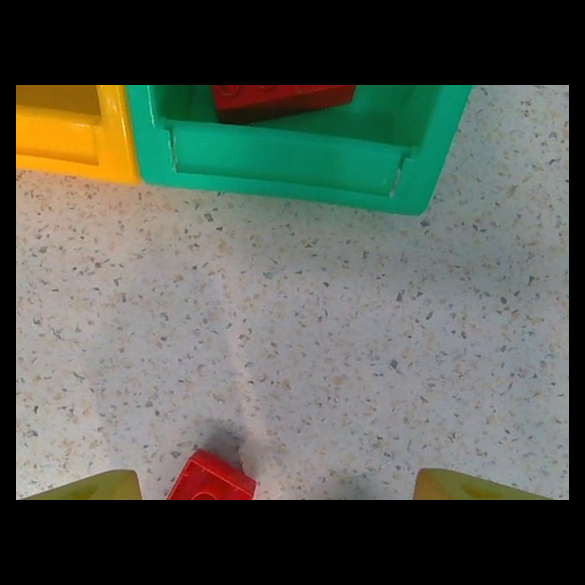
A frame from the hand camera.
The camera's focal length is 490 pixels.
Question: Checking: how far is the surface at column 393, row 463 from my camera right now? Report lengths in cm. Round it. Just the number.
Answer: 22

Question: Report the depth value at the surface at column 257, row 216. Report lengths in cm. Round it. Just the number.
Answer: 23

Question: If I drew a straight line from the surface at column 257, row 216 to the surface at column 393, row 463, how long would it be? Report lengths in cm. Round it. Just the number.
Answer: 13

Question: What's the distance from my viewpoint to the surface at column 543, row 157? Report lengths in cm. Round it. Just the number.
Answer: 24

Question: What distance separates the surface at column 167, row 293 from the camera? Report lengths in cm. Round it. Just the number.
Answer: 23

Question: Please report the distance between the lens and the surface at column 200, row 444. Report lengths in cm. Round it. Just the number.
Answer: 22

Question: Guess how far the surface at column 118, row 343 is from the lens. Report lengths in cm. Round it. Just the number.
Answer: 23

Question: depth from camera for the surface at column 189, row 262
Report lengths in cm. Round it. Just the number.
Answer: 23

